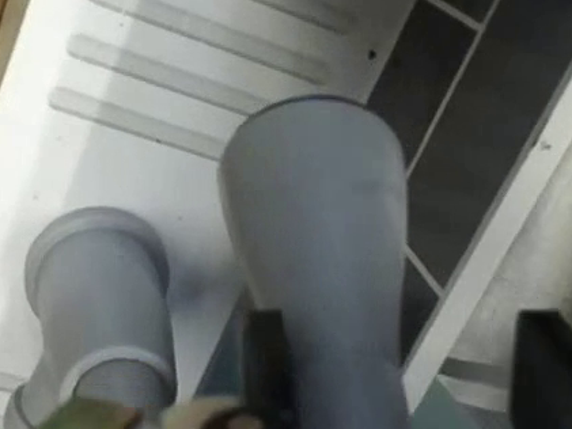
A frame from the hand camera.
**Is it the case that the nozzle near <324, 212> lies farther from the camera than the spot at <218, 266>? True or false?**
False

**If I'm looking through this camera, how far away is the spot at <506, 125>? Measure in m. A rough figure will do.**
Approximately 0.27 meters.

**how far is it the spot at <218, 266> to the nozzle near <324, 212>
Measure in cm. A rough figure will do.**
That's roughly 19 centimeters.

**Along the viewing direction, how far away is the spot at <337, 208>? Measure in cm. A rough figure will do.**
About 19 centimeters.

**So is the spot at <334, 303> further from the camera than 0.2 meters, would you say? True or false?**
False

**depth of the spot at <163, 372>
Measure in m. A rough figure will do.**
0.29 meters from the camera.

